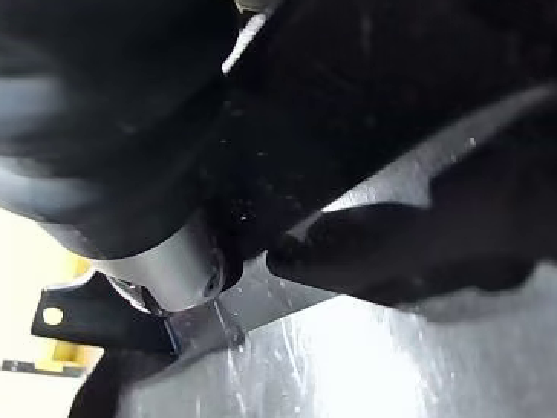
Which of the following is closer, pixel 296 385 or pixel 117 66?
pixel 117 66

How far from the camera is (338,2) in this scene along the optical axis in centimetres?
11.1

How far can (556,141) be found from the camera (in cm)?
10.2

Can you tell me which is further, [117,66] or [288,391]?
[288,391]

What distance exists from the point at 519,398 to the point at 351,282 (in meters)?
0.046

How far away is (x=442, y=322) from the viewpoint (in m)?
0.113

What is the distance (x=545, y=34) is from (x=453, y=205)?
0.138ft

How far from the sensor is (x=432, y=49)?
0.113 metres

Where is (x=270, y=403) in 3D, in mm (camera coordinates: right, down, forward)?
(-2, 53, 133)

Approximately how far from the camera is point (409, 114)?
0.398ft

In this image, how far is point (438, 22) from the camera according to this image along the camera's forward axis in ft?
0.359

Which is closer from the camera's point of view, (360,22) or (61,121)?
(61,121)

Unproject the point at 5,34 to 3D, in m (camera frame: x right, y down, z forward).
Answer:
(-0.038, -0.024, 0.067)

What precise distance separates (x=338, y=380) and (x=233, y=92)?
0.259 feet

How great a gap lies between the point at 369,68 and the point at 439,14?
0.064 feet

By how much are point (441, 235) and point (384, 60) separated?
4.4 cm

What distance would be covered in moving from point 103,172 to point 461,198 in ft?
0.263

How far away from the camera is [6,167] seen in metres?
0.089

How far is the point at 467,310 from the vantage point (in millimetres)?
109

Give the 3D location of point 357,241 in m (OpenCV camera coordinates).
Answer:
(0.021, 0.009, 0.130)

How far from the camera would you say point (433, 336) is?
0.374ft
